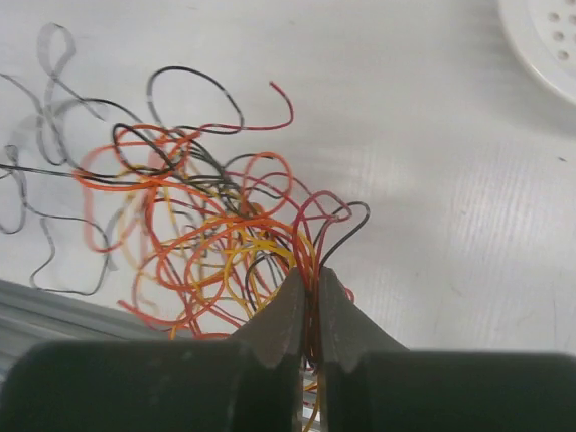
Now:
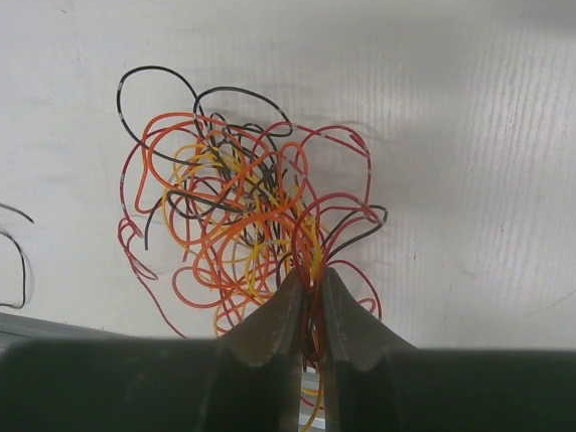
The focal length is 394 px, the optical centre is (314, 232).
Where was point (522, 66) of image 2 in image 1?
[503, 145]
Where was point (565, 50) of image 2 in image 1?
[532, 139]
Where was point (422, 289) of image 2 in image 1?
[419, 301]
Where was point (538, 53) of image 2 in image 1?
[514, 138]
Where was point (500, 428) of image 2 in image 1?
on the gripper
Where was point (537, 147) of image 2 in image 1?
[511, 201]
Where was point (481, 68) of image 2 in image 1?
[476, 143]
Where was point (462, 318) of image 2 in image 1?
[449, 328]
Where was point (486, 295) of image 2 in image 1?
[469, 310]
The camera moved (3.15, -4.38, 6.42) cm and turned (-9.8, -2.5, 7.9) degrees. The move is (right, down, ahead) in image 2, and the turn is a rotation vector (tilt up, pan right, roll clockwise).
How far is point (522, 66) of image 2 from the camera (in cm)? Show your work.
Match in image 1: (503, 145)
Lens distortion: small
Without the rotation = (503, 145) rotated by (9.8, 2.5, -7.9) degrees = (517, 39)
Parallax in y = 39 - 66 = -27 px
Pixels from centre = 39 - 232 = -193 px
Depth = (focal length × move down - pixels from centre × move ahead) / parallax = (394 × (-4.38) - (-193) × 6.42) / (-27) = (-1725.72 - (-1239.06)) / (-27) = -486.66 / (-27) = 18.0 cm
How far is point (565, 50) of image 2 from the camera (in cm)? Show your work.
Match in image 1: (532, 139)
Lens distortion: small
Without the rotation = (532, 139) rotated by (9.8, 2.5, -7.9) degrees = (549, 27)
Parallax in y = 27 - 50 = -23 px
Pixels from centre = 27 - 232 = -205 px
Depth = (focal length × move down - pixels from centre × move ahead) / parallax = (394 × (-4.38) - (-205) × 6.42) / (-23) = (-1725.72 - (-1316.1)) / (-23) = -409.62 / (-23) = 17.8 cm
